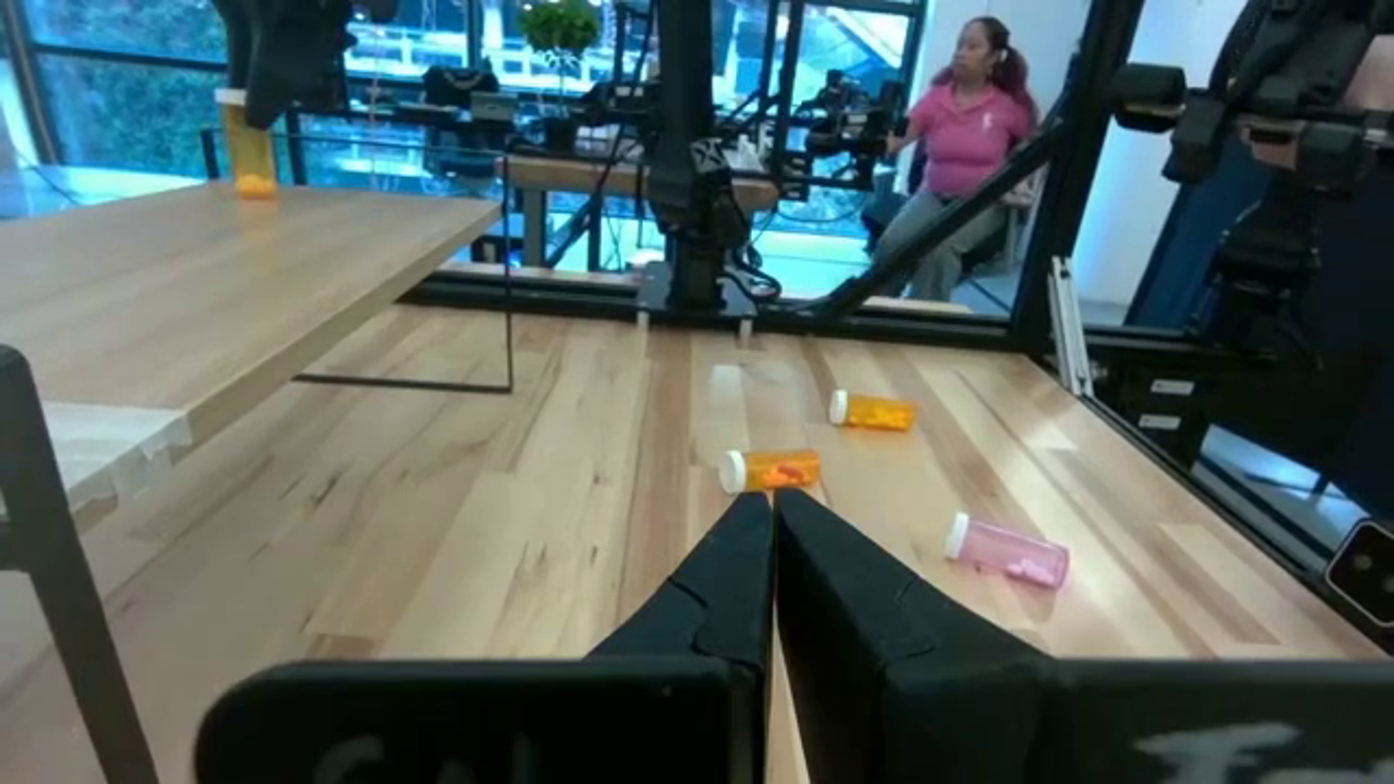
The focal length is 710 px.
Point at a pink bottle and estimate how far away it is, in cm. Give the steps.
Pixel: (1029, 558)
Opposite edges: (950, 534), (1066, 572)
Size in the image = sqrt((1066 - 950)^2 + (572 - 534)^2) = 122 px
Physical size ≈ 6.5 cm
Distance = focal length * physical size / size in the image = 710 * 6.5 / 122 = 37.8 cm
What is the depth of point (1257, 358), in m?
0.78
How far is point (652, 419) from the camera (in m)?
0.55
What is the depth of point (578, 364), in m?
0.64
